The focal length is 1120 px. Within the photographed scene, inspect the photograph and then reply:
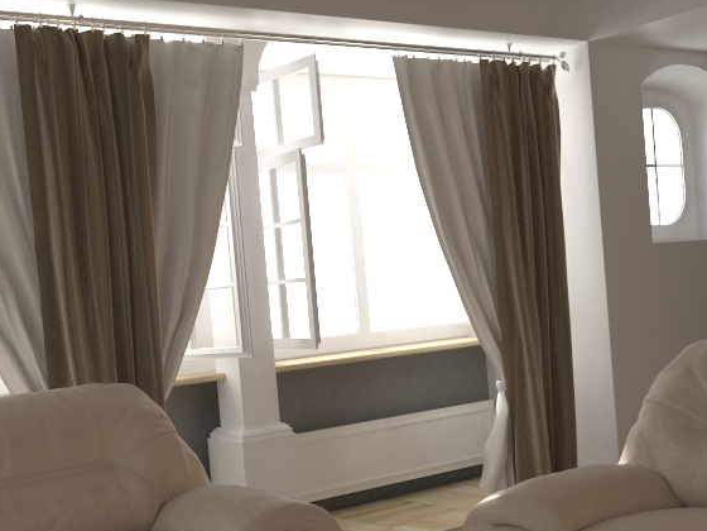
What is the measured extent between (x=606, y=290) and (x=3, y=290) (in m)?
3.18

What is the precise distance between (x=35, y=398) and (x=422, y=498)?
293 cm

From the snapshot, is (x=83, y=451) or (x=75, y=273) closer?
(x=83, y=451)

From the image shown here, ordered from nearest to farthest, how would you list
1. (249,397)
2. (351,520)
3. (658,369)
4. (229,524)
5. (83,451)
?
(229,524), (83,451), (249,397), (351,520), (658,369)

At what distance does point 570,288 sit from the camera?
6058 millimetres

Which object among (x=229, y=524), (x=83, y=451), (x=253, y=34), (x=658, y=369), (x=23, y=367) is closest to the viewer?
(x=229, y=524)

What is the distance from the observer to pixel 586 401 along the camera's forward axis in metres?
6.00

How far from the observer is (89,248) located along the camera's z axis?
4.14 metres

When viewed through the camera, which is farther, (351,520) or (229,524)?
(351,520)

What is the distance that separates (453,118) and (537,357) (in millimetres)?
1238

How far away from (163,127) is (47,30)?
589mm

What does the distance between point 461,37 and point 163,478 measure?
2.94 m

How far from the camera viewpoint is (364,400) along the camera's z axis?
19.6ft

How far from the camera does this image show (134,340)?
4309mm

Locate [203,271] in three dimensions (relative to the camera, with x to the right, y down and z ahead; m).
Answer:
(-0.61, 0.02, 4.56)

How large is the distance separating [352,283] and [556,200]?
1.17m

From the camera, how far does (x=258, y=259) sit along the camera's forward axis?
5169 millimetres

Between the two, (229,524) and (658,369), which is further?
(658,369)

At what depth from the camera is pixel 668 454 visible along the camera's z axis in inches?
126

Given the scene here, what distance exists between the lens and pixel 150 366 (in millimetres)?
4264

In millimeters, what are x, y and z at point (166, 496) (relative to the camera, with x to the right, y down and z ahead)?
(-586, 720, 3443)

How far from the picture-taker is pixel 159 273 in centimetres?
449

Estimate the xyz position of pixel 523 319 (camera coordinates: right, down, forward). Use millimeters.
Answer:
(825, 264, 5502)
